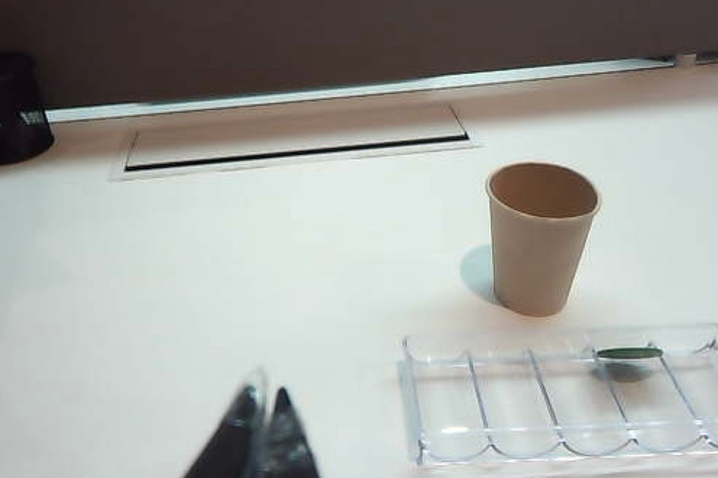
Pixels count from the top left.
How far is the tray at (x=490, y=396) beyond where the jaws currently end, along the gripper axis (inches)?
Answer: About 8.9 inches
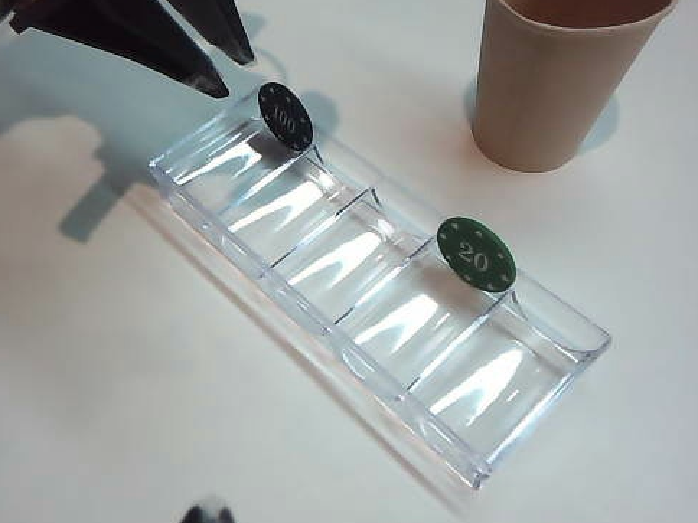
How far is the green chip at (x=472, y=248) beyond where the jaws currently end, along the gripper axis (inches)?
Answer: About 7.0 inches
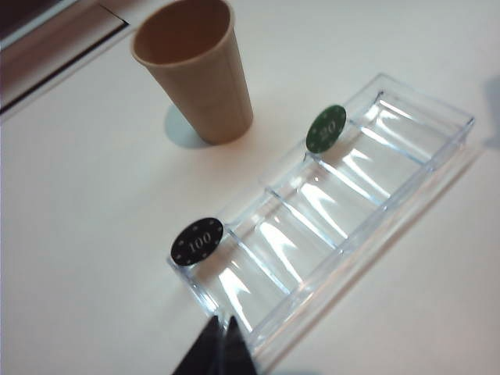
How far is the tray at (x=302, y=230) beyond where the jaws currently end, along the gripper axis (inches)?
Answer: About 5.2 inches
